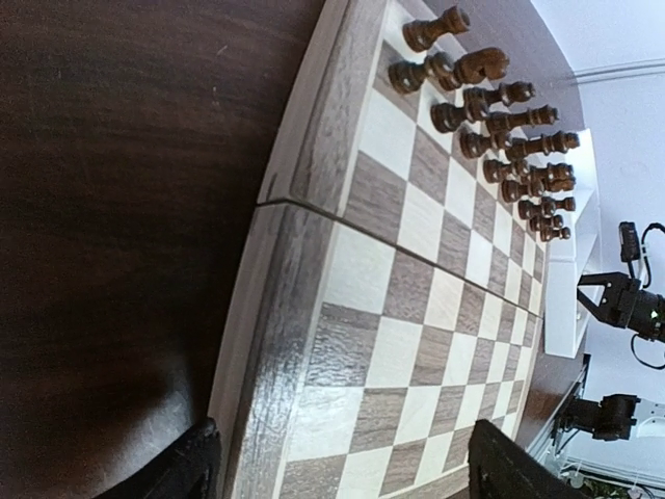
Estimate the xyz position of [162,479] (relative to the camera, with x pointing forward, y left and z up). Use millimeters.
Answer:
(59, 39, -48)

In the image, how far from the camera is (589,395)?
0.700 meters

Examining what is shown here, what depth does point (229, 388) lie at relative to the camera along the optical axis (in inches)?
4.19

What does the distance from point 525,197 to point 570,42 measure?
61.8 cm

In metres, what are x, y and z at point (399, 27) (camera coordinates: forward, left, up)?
(0.143, -0.028, 0.113)

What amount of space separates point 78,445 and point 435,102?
0.692 feet

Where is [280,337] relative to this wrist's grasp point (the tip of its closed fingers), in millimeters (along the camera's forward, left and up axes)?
(13, 21, 29)

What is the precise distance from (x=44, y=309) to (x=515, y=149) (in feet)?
0.879

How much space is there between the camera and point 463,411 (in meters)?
0.194

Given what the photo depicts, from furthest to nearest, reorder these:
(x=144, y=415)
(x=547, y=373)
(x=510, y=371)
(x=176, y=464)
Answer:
(x=547, y=373) > (x=510, y=371) > (x=144, y=415) > (x=176, y=464)

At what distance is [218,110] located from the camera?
0.115 m

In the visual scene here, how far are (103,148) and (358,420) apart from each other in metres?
0.136

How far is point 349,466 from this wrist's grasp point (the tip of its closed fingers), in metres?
0.050

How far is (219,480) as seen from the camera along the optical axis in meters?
0.097

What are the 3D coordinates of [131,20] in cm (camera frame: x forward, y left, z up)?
(8.8, 7.4, 8.4)

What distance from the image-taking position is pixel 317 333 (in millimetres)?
116

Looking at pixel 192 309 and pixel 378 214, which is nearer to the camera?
pixel 192 309

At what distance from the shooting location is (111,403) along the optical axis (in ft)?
0.300

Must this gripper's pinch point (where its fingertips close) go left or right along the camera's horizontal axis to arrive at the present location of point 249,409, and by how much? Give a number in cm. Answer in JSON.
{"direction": "left", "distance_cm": 3.0}

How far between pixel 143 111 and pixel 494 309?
0.216m

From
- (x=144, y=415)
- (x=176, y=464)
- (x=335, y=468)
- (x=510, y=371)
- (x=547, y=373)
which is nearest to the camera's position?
(x=176, y=464)

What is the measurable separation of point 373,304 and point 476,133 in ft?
0.374

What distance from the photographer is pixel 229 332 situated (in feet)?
0.382

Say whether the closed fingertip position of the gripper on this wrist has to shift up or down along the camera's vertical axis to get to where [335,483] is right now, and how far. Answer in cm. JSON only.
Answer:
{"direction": "down", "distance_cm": 4.0}

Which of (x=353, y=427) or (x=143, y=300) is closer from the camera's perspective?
(x=143, y=300)

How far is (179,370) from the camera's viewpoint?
0.109m

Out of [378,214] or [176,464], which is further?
[378,214]
